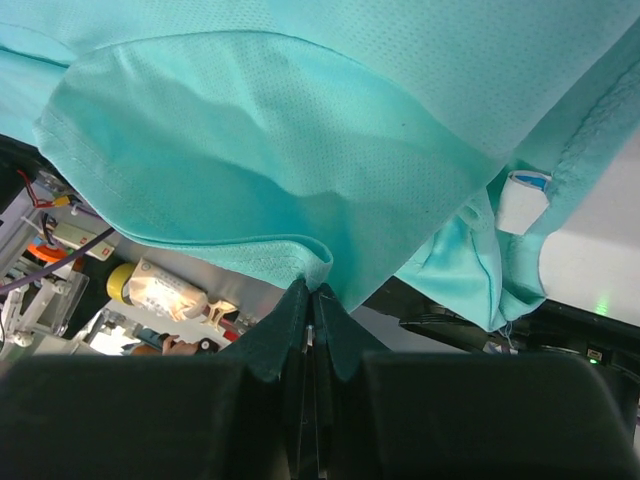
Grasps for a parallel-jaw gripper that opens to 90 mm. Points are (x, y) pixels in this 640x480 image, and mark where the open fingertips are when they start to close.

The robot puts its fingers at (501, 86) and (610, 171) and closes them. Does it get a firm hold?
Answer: No

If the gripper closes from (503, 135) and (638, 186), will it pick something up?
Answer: No

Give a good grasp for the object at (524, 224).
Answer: [[482, 175], [607, 208]]

